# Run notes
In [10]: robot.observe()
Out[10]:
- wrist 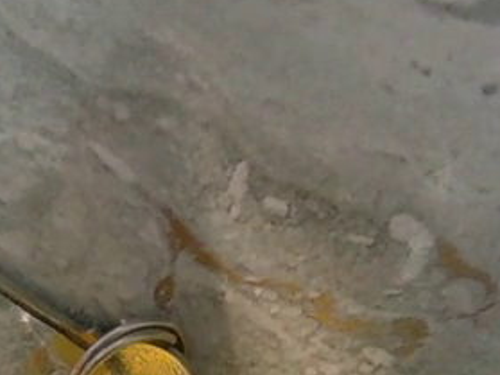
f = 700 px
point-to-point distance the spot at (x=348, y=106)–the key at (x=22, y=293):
1.7 inches.
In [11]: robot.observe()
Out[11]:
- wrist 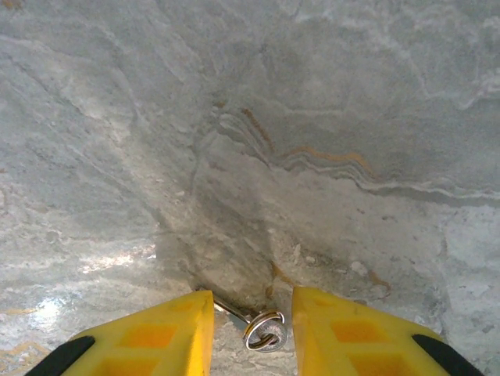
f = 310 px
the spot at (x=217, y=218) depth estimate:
3.5 inches.
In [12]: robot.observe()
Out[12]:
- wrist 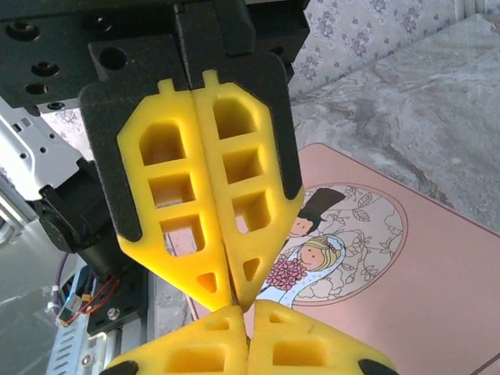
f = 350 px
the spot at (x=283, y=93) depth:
3.6 inches.
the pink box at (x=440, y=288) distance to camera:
7.3 inches.
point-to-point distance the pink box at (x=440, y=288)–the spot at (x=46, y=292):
19.5 inches.
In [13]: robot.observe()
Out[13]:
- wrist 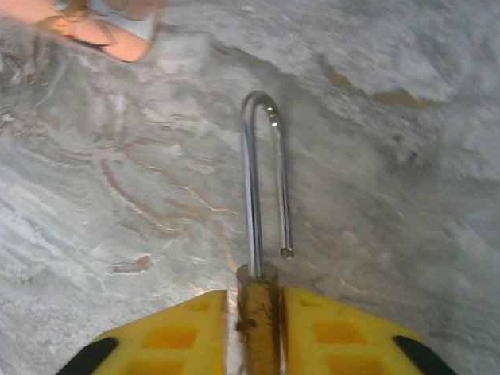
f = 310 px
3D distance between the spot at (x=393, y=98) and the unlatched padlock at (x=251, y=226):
2.3 inches.
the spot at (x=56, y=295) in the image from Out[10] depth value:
3.2 inches.
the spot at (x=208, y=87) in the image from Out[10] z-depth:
2.9 inches.
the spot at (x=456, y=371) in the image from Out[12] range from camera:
6.0 inches.
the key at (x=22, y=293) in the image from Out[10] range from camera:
3.2 inches.
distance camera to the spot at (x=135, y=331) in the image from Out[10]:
3.3 inches.
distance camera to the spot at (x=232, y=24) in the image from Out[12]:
3.5 inches.
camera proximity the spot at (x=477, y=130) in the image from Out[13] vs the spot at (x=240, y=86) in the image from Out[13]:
The spot at (x=477, y=130) in the image from Out[13].
